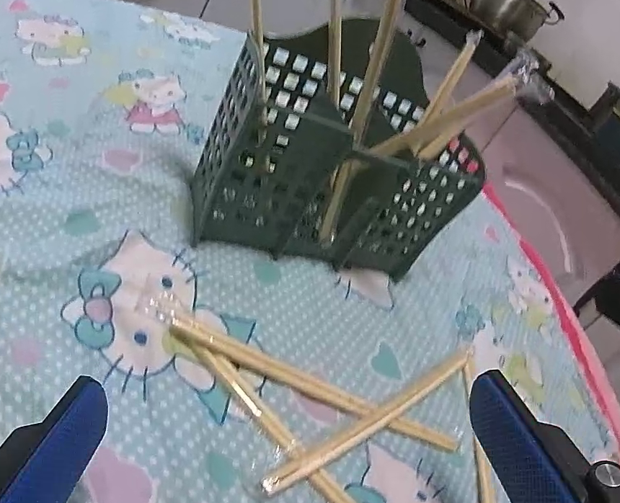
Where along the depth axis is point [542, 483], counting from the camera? 7.4 cm
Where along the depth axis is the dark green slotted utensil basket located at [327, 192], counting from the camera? 27.7 cm
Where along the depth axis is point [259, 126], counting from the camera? 22.8 cm
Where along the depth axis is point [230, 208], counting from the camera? 26.8 cm
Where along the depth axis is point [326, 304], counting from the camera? 29.4 cm
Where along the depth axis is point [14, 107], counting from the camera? 27.3 cm
